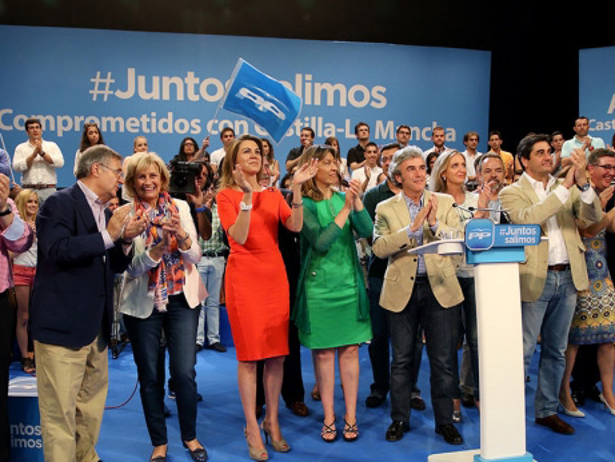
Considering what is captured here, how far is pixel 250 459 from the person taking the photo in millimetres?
3797

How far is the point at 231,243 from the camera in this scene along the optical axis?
12.7ft

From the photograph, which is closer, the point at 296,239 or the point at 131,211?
the point at 131,211

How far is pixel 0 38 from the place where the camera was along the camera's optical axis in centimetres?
877

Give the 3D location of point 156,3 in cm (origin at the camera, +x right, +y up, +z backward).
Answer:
(-204, 309, -934)

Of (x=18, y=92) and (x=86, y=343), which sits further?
(x=18, y=92)

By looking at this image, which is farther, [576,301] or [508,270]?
[576,301]

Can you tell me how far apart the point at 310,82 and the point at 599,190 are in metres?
5.72

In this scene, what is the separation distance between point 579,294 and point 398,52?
6.21 meters

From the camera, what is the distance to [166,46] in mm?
9236

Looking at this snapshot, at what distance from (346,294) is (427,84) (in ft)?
22.1

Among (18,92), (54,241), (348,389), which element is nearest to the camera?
(54,241)

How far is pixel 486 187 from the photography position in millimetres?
3656

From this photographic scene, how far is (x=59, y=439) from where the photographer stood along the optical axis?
10.2 feet

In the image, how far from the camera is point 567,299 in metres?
4.19

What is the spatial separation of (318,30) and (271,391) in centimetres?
710

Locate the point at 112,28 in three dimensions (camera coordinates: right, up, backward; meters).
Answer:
(-2.62, 2.71, -9.25)

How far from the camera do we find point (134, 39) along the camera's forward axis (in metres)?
9.15

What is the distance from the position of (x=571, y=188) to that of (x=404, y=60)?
6072 mm

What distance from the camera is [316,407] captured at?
4.75 metres

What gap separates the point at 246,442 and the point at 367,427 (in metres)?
0.77

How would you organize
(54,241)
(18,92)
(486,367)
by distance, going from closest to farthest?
(486,367)
(54,241)
(18,92)

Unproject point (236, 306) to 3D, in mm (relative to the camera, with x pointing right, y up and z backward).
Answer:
(-389, -415, -3783)
